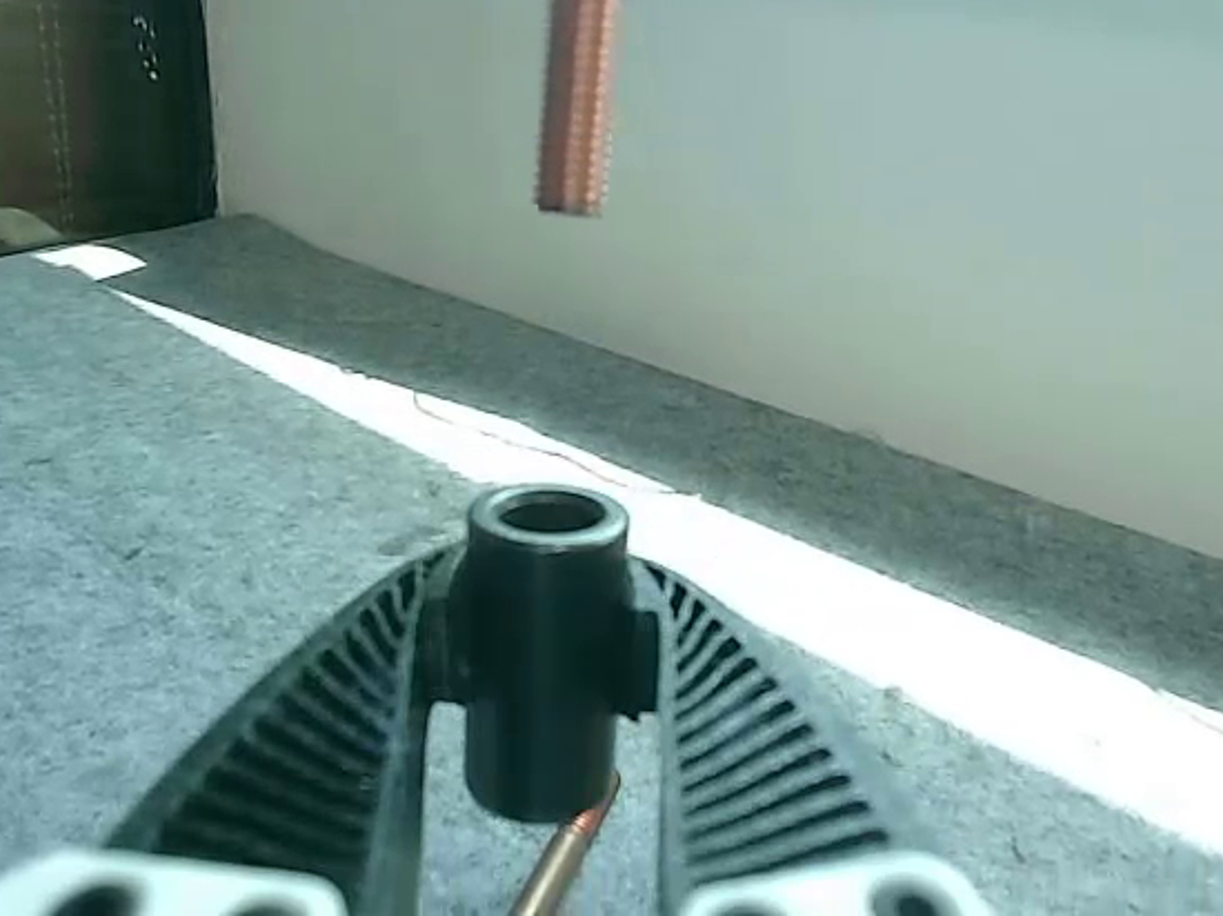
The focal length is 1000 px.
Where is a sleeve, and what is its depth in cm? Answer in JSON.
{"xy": [534, 652], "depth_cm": 11.5}
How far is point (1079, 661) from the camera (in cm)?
36.0
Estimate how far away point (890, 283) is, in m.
0.480
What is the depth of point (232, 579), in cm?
36.4
